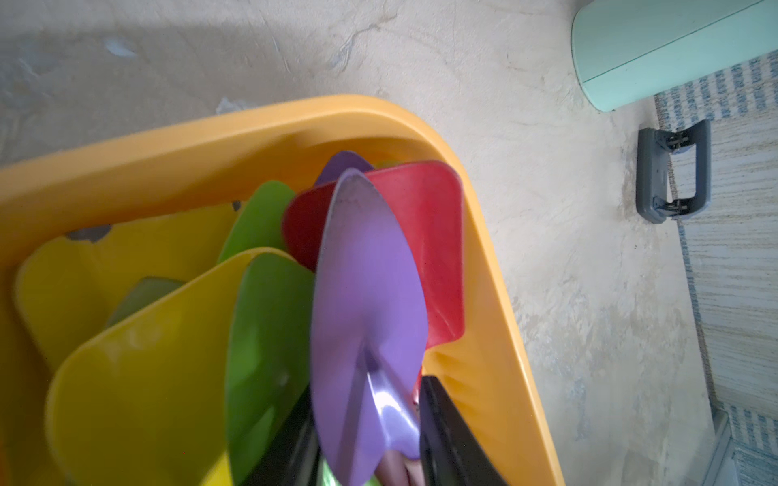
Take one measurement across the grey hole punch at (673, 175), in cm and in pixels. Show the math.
True span: about 10.3 cm
Edges: (673, 132), (673, 217)
Apparent span = 217 - 132 = 85 px
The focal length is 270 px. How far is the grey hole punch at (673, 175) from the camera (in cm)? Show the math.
Depth = focal length * true span / apparent span = 270 * 10.3 / 85 = 32.7 cm
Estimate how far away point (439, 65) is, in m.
0.190
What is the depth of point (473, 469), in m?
0.060
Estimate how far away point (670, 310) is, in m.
0.362
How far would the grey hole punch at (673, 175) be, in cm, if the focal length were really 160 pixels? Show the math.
Depth = focal length * true span / apparent span = 160 * 10.3 / 85 = 19.4 cm
